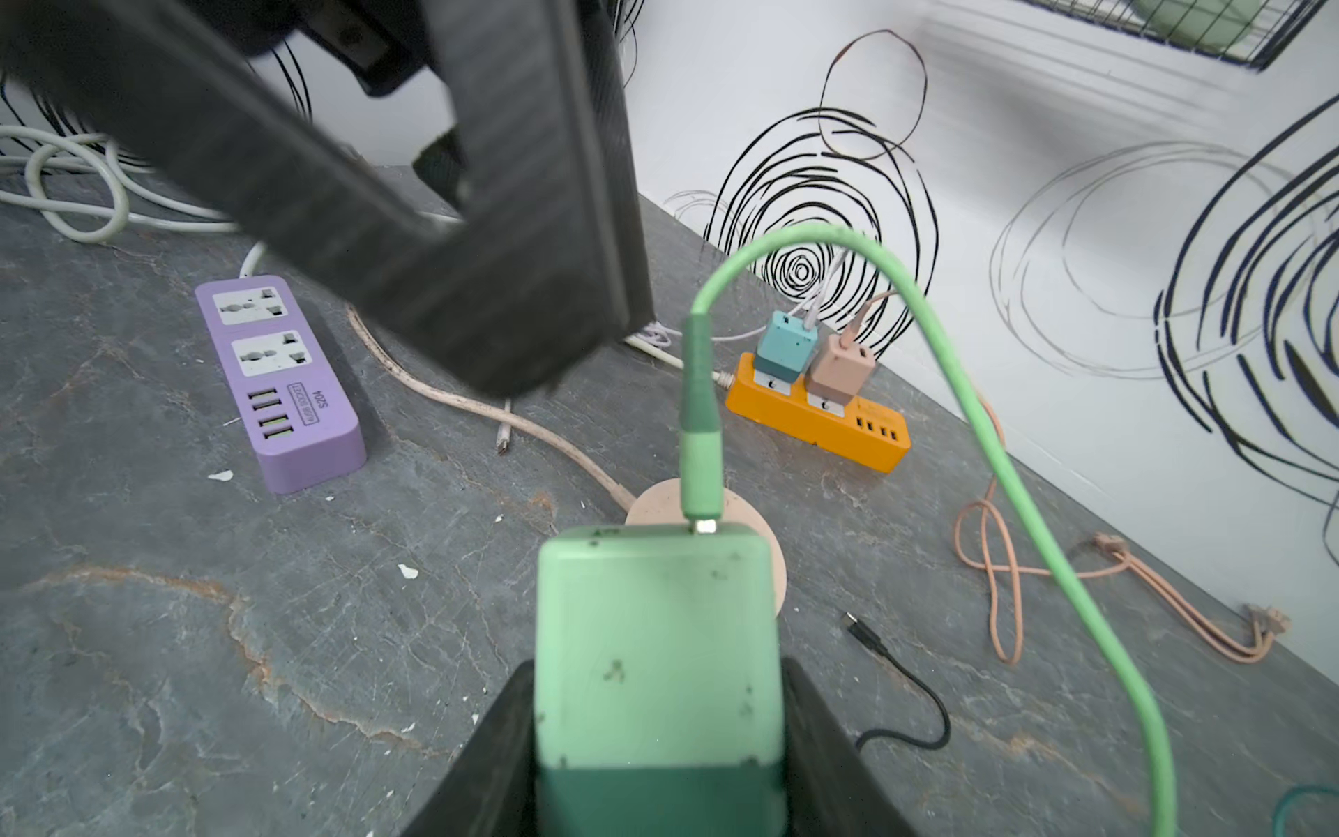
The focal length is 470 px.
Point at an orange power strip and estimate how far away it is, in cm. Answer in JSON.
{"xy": [867, 437], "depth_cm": 39.9}
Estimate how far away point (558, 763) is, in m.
0.073
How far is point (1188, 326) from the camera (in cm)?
41.1
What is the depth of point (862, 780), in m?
0.062
